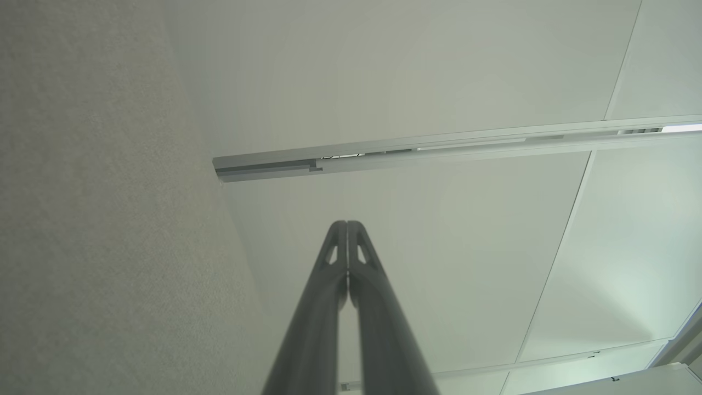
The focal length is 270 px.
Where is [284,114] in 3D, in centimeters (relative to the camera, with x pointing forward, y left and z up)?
(60.7, 15.2, 21.6)

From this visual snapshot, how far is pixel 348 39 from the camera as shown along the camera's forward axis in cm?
54.5

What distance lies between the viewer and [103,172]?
0.18 metres

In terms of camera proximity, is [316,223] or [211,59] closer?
[211,59]

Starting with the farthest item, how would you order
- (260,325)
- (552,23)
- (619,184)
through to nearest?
(619,184)
(552,23)
(260,325)

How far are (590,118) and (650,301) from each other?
3.061 ft

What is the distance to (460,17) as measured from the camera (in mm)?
541

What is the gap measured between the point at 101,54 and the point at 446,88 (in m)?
0.60

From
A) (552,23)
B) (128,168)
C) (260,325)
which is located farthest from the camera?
(552,23)

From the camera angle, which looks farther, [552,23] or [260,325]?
[552,23]

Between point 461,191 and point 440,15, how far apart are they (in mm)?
424

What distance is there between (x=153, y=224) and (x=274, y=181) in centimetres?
48.2

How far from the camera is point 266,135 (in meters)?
0.62

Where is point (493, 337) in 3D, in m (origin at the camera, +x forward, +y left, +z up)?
(1.067, -0.568, -0.510)

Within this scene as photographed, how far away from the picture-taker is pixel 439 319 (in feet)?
3.24

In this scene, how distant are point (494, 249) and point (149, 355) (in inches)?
35.16

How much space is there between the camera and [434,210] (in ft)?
2.53

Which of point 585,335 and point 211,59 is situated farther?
point 585,335

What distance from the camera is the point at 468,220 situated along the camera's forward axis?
79.6cm

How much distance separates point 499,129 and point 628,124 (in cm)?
36.4

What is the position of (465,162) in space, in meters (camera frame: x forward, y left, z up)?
(0.708, -0.298, 0.127)

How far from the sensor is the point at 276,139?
631 millimetres

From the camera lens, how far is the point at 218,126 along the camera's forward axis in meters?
0.60
